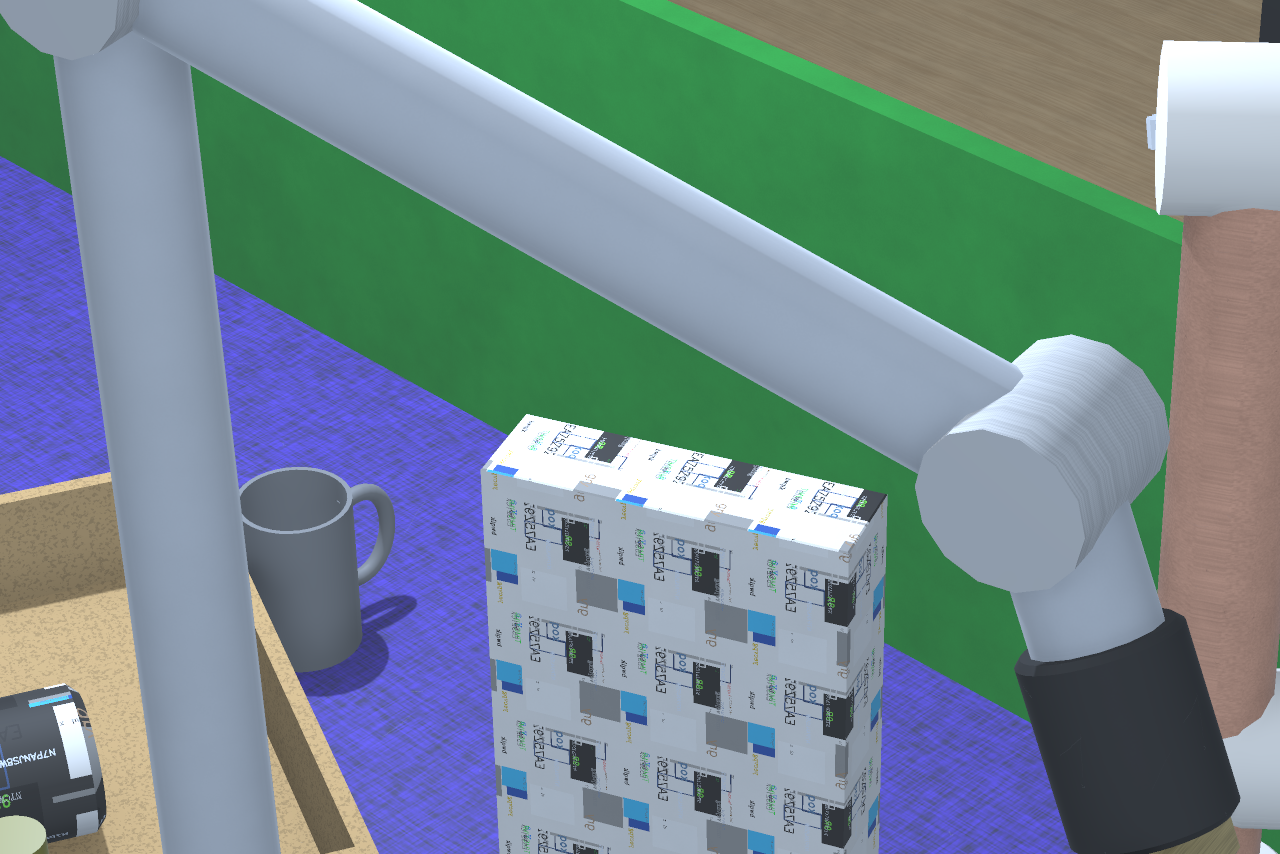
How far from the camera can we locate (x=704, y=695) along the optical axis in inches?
71.45

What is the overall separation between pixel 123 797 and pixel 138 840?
4.0 cm

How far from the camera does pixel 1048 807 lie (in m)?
2.031

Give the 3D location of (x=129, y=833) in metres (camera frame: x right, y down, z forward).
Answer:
(-0.284, 0.226, 2.021)

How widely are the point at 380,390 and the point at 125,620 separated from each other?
29.1cm

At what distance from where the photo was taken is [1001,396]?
1.351 meters

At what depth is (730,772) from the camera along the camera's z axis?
1835mm

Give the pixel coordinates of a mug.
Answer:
(311,559)

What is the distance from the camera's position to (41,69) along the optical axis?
2762 mm

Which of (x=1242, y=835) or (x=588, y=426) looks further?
(x=588, y=426)

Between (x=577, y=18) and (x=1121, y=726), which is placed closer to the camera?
(x=1121, y=726)

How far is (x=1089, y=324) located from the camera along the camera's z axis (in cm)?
205.6

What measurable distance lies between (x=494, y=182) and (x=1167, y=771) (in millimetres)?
336

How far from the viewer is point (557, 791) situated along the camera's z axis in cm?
189.1

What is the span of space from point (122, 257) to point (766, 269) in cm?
28.3

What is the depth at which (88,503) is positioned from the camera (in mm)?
2187

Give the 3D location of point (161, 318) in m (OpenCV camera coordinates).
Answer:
(-0.197, -0.045, 1.496)

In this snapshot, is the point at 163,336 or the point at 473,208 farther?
the point at 163,336
